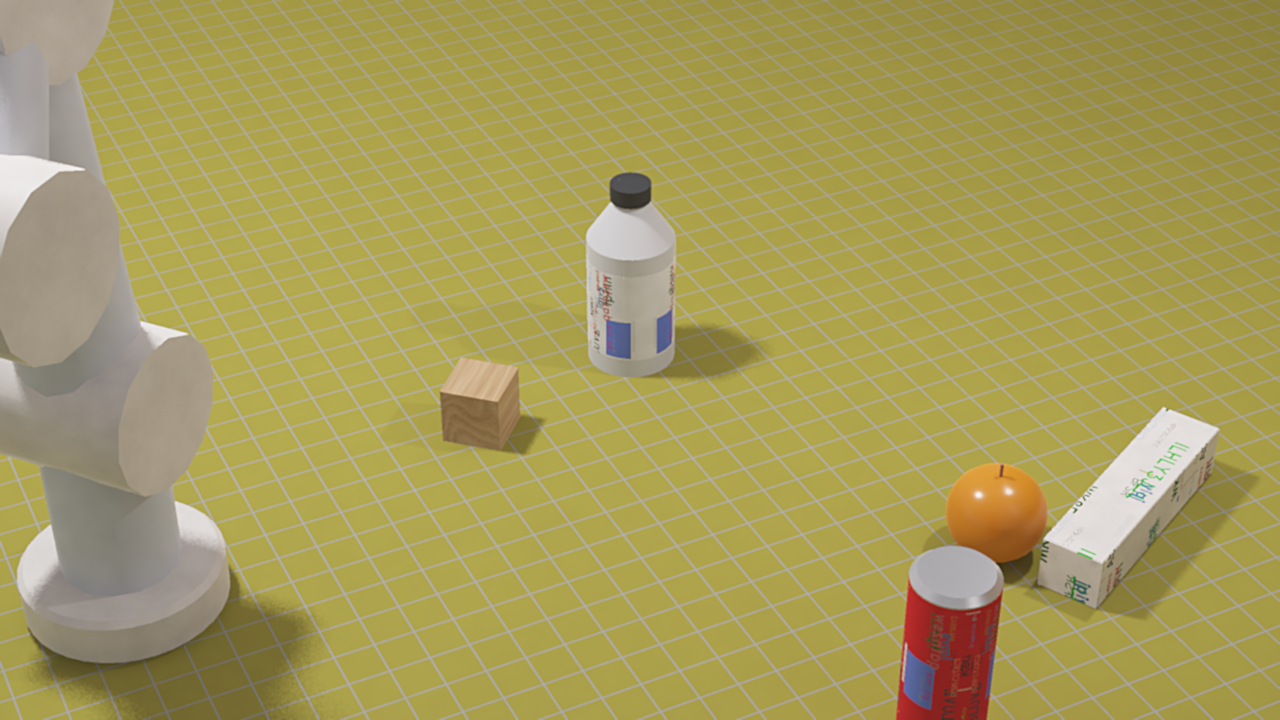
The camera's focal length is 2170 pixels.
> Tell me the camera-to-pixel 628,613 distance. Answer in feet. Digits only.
4.6
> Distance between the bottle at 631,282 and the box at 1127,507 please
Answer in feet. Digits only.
1.3
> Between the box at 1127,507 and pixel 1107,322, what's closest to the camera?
box at 1127,507
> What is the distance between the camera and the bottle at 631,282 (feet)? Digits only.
5.1
